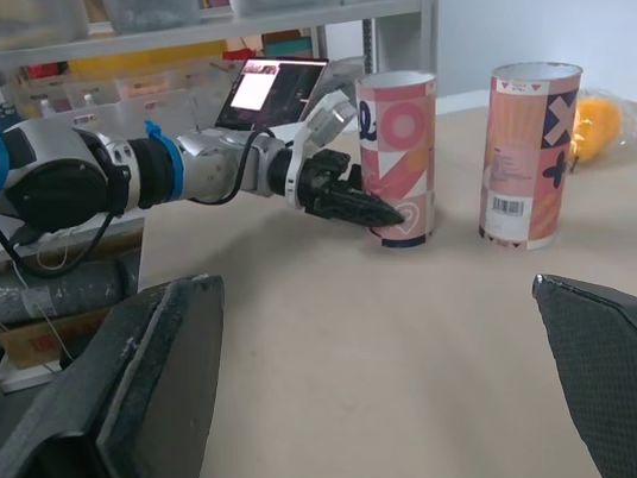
[request] Camera-to-spot at <304, 139> range? (in millimetres)
[reply] About 423 mm.
[request] Give me the range from the camera to the spot at <580, 341>. (in millimetres)
[reply] About 83 mm.
[request] From where the camera sits, does the spot at <132, 10> lie nearer than the spot at <371, 271>? Reply YES or NO.
[reply] NO.
[request] Camera distance of the spot at <465, 227>? (in millimetres)
[reply] About 432 mm.
[request] Compared with the spot at <402, 372>, is the spot at <429, 295> closer to the camera? Reply YES or NO.
[reply] NO.
[request] The spot at <465, 227> from the spot at <304, 139>, distance? (in millimetres)
[reply] About 169 mm.
